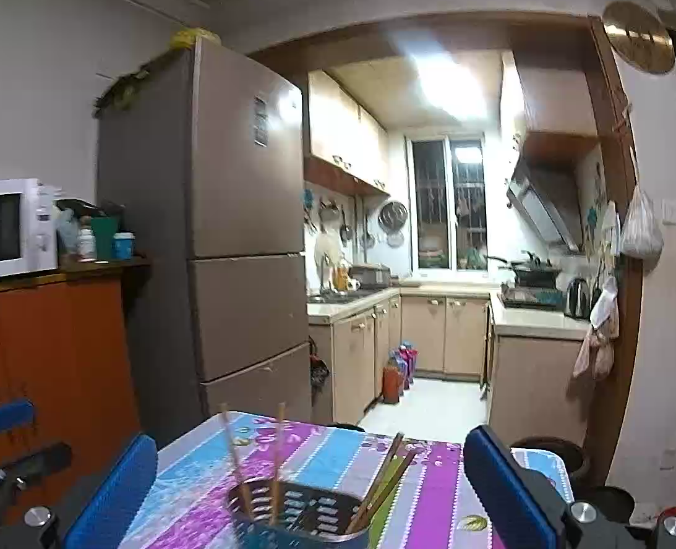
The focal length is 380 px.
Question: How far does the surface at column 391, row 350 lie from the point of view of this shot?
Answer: Estimated at 289.8 centimetres.

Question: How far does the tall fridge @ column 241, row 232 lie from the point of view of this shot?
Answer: Estimated at 112.5 centimetres.

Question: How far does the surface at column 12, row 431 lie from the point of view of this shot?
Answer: Estimated at 61.7 centimetres.

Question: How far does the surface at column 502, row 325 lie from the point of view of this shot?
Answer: Estimated at 154.6 centimetres.

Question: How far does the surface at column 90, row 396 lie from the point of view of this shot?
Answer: Estimated at 86.7 centimetres.

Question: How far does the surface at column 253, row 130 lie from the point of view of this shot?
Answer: Estimated at 116.7 centimetres.

